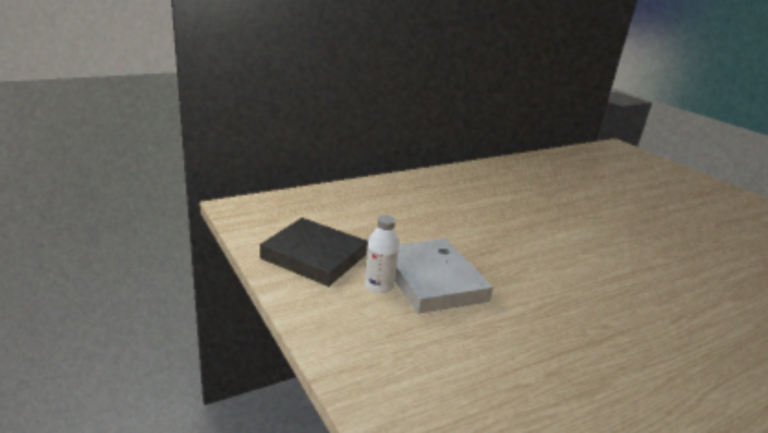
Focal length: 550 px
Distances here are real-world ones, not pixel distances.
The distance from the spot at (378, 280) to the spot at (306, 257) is 14 centimeters.
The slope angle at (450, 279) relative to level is 0 degrees.
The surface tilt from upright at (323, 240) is 90 degrees.
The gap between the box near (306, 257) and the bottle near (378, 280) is 4 centimeters.
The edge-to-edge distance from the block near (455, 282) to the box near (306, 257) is 3 centimeters.
